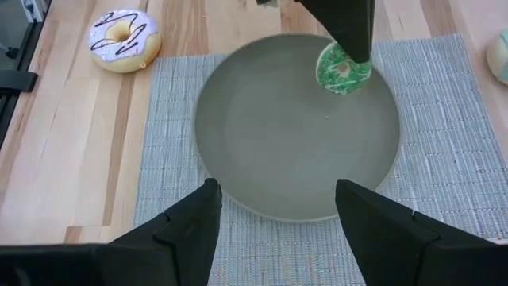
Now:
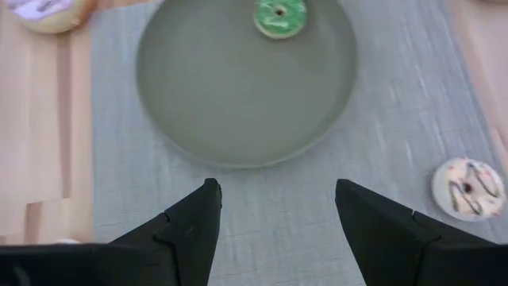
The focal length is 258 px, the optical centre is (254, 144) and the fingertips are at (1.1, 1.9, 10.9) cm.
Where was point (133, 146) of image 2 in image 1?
[177, 184]
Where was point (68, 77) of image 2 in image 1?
[126, 111]
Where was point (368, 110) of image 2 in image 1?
[404, 177]
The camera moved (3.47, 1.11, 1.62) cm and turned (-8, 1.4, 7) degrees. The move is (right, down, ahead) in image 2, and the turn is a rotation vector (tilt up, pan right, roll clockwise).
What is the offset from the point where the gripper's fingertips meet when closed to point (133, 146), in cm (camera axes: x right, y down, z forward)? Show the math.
In image 1: (177, 184)
Lens distortion: small
Without the rotation = (177, 184) rotated by (8, -1.4, -7) degrees = (174, 157)
Disparity in x = 174 − 133 = 41 px
Pixels from centre = 174 − 254 = -80 px
Depth = (focal length × move right − pixels from centre × move ahead) / disparity = (258 × 3.47 − (-80) × 1.62) / 41 = (895.26 − (-129.6)) / 41 = 1024.86 / 41 = 25.0 cm
Right of the camera = (x − centre x) × depth / focal length = (133 − 254) × 25.0 / 258 = -11.7 cm
Down from the camera = (y − centre y) × depth / focal length = (146 − 144) × 25.0 / 258 = 0.2 cm
From the fingertips = (right, down, depth) − fingertips = (-11.7, 0.2, 25.0) − (1.1, 1.9, 10.9) = (-12.8, -1.7, 14.1) cm
Would closing now pinch that exact spot? no
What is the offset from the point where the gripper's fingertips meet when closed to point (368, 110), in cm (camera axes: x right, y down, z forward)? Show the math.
In image 1: (404, 177)
Lens distortion: small
Without the rotation = (404, 177) rotated by (8, -1.4, -7) degrees = (396, 123)
Disparity in x = 396 − 368 = 28 px
Pixels from centre = 396 − 254 = 142 px
Depth = (focal length × move right − pixels from centre × move ahead) / disparity = (258 × 3.47 − 142 × 1.62) / 28 = (895.26 − 230.04) / 28 = 665.22 / 28 = 23.8 cm
Right of the camera = (x − centre x) × depth / focal length = (368 − 254) × 23.8 / 258 = 10.5 cm
Down from the camera = (y − centre y) × depth / focal length = (110 − 144) × 23.8 / 258 = -3.1 cm
From the fingertips = (right, down, depth) − fingertips = (10.5, -3.1, 23.8) − (1.1, 1.9, 10.9) = (9.4, -5.0, 12.9) cm
Would closing now pinch that exact spot? no
